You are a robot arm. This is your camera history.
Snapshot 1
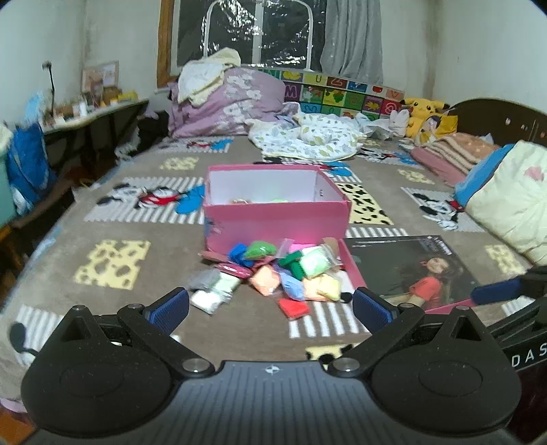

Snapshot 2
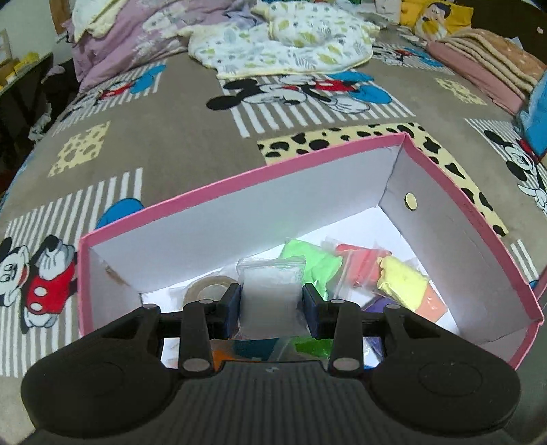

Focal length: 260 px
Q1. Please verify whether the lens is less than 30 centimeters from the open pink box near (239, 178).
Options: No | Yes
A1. Yes

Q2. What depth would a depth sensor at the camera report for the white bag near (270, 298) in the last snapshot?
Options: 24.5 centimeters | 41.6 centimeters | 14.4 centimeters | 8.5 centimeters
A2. 14.4 centimeters

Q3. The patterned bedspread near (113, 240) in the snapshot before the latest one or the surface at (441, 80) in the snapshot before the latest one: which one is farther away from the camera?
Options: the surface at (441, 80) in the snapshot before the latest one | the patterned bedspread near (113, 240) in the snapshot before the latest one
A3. the surface at (441, 80) in the snapshot before the latest one

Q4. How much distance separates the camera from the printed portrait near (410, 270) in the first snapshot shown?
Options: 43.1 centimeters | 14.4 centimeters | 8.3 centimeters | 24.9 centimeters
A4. 43.1 centimeters

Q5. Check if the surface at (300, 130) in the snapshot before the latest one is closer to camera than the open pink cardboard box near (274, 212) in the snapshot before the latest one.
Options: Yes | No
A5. No

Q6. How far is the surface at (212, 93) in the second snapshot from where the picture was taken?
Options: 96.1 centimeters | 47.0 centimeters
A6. 47.0 centimeters

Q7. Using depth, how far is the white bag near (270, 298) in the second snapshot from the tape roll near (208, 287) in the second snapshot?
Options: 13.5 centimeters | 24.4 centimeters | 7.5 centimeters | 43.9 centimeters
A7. 7.5 centimeters

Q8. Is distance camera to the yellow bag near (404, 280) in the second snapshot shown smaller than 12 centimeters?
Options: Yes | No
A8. No

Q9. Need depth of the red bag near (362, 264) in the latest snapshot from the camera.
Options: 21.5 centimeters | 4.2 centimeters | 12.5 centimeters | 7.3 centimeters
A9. 21.5 centimeters

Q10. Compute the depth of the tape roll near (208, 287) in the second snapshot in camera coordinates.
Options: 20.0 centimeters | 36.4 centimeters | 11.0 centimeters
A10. 20.0 centimeters

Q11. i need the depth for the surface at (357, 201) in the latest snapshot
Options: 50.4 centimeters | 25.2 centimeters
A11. 25.2 centimeters

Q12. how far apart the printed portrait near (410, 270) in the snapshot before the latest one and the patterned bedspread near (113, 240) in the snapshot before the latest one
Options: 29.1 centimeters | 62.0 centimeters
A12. 62.0 centimeters

